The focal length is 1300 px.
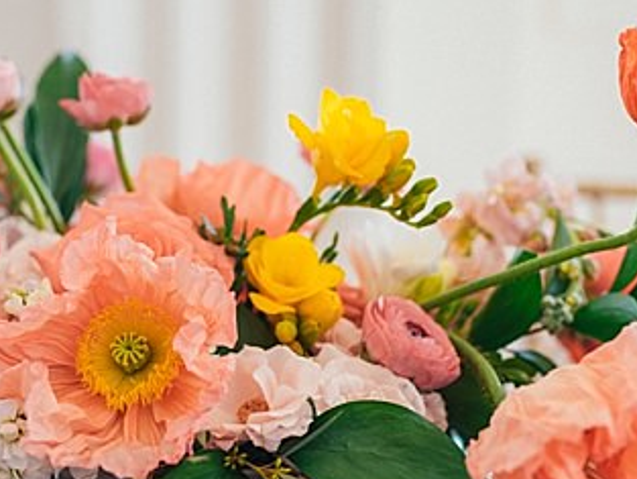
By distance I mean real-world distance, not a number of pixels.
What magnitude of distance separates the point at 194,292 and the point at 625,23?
1965 millimetres

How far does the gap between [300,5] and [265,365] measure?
5.23ft

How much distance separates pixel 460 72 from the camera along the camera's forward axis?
2.22m

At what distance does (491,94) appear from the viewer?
2240 millimetres

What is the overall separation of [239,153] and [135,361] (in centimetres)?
162

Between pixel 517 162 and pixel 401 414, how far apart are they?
31cm

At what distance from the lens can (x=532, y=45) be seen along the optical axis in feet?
7.92

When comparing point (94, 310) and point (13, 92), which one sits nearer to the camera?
point (94, 310)

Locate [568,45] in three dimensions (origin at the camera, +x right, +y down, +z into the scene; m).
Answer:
(0.45, -0.35, 2.42)

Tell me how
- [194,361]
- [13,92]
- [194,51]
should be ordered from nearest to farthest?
[194,361] < [13,92] < [194,51]

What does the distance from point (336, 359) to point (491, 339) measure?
0.13 m

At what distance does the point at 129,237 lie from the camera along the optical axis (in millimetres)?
620

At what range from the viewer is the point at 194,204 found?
79cm

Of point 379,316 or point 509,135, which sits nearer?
point 379,316

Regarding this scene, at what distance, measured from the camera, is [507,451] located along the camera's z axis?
54 cm

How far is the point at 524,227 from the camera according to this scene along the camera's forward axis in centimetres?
86

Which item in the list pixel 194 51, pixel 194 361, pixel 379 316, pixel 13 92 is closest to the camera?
pixel 194 361

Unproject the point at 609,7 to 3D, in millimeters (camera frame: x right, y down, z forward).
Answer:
(522, -416, 2415)

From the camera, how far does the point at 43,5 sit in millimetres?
2274

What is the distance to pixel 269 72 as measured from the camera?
218 centimetres

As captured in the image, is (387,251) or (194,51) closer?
(387,251)

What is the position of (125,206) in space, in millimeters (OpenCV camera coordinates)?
(-105, -18, 703)

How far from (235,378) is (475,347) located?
0.60ft
